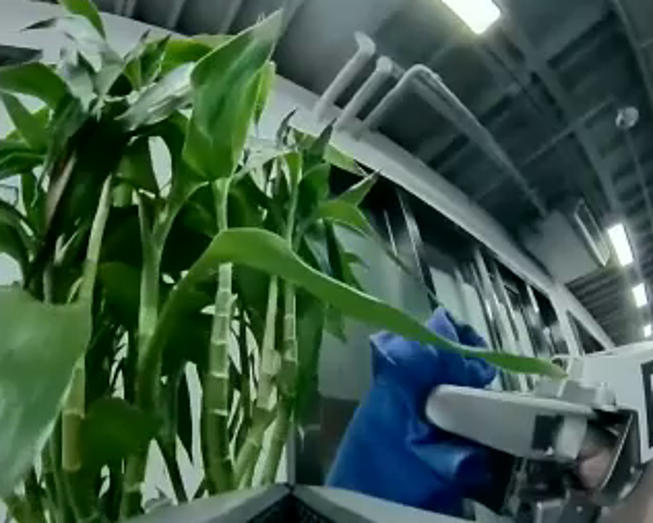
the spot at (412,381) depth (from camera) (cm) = 19.0
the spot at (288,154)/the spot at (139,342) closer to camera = spot at (139,342)
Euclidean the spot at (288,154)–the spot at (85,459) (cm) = 37.1
